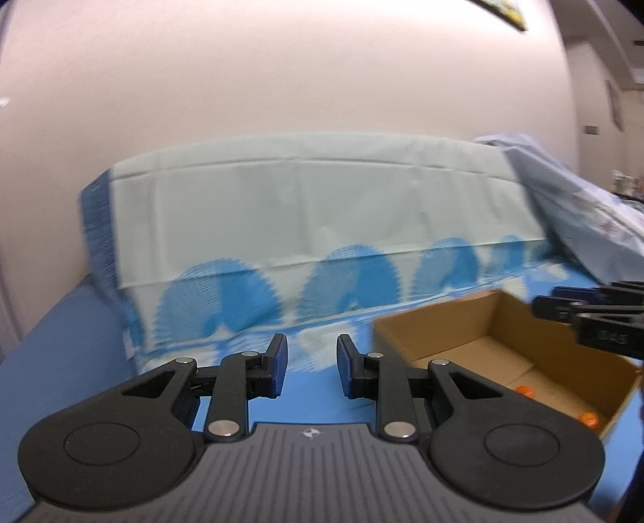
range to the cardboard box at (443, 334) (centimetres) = 48.7
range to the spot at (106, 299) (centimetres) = 48.8
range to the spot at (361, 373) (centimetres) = 10.1
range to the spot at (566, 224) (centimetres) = 83.4
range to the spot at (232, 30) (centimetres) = 61.2
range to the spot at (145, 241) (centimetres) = 52.2
